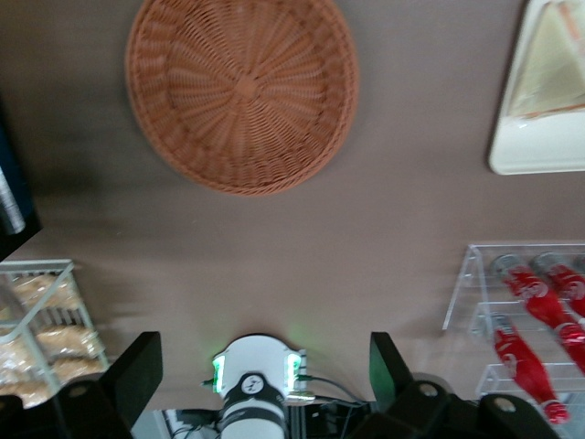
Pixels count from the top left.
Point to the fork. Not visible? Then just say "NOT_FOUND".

NOT_FOUND

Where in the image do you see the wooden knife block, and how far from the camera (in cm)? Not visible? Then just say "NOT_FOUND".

NOT_FOUND

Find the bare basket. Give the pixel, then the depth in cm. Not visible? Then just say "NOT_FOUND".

x=242, y=91, 50 cm

